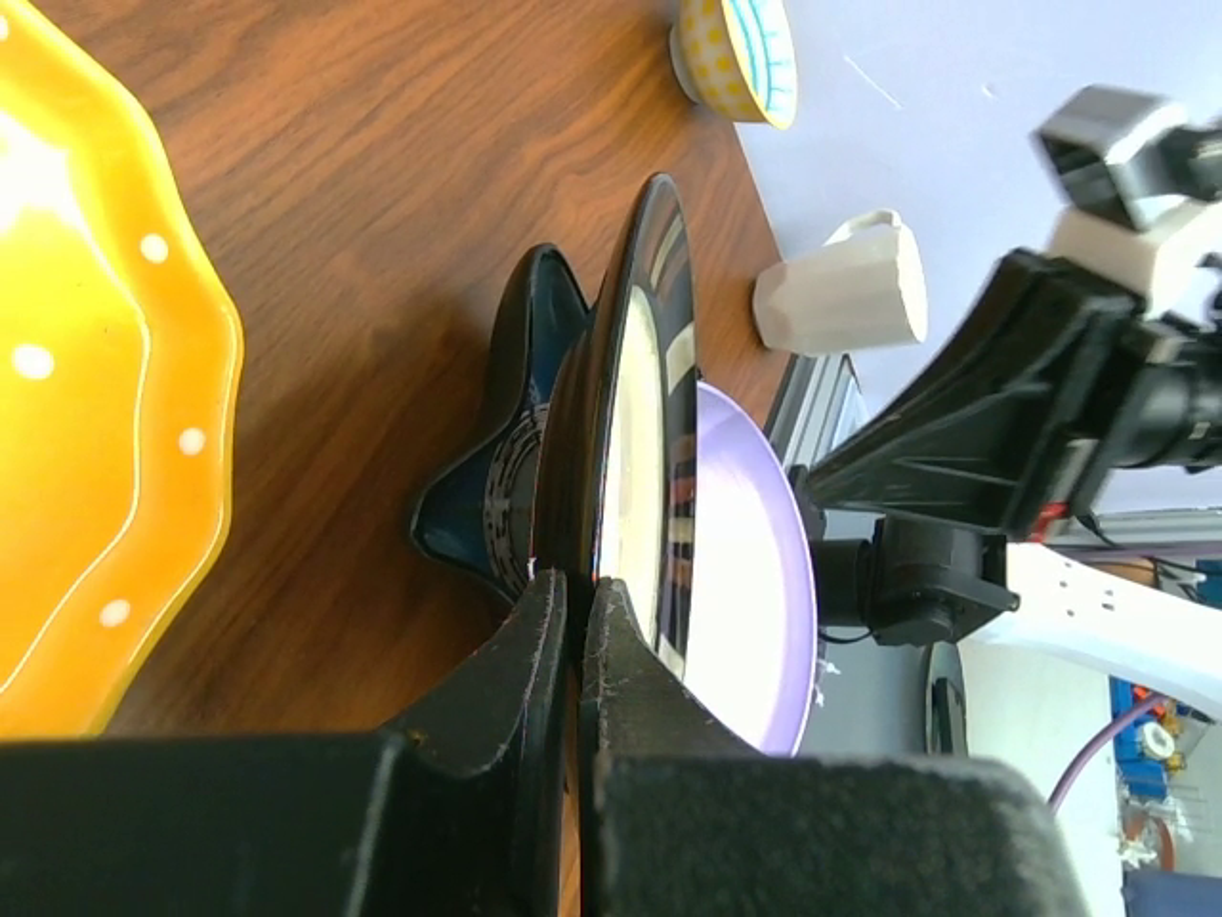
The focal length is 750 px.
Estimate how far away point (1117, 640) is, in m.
0.452
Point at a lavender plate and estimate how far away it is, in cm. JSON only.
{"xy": [753, 635], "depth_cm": 37.8}
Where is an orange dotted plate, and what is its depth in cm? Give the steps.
Position in the image: (121, 329)
Endpoints: (121, 86), (121, 694)
Span in the image = 694 - 86 = 608 px
Real span ≈ 13.4 cm
Distance from the camera = focal length × real span / span in the image = 750 × 13.4 / 608 = 16.5 cm
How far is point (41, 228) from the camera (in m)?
0.163
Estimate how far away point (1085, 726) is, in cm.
229.4
